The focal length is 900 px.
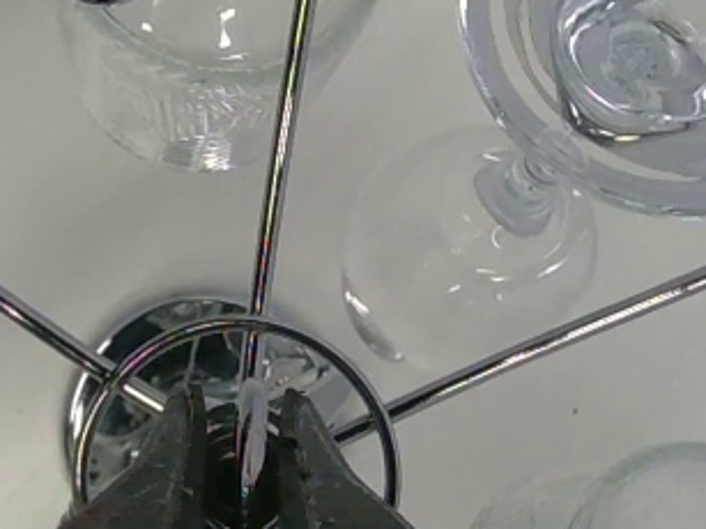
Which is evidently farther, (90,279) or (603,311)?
(603,311)

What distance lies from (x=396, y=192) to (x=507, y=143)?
0.241 ft

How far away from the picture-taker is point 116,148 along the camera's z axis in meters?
0.484

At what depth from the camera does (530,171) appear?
1.737 ft

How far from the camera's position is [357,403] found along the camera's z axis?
1.587ft

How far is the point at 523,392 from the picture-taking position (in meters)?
0.504

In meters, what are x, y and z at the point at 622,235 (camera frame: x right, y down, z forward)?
(0.154, -0.016, 0.535)

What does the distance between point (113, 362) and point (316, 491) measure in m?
0.379

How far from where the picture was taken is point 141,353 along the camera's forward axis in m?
0.457

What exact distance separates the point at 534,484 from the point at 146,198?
261mm

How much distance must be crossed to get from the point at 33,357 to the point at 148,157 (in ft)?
0.403

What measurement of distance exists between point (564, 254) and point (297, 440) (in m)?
0.427

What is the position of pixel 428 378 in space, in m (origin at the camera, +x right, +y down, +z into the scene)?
(0.040, 0.062, 0.495)

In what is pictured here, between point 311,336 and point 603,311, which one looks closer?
point 311,336

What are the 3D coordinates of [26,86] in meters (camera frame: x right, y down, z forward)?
(-0.178, -0.097, 0.480)

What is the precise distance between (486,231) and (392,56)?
0.114m

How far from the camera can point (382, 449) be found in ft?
1.574

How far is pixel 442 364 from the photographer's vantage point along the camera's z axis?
0.498 meters

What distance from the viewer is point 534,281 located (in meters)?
0.518

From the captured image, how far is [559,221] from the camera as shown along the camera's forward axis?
0.529m
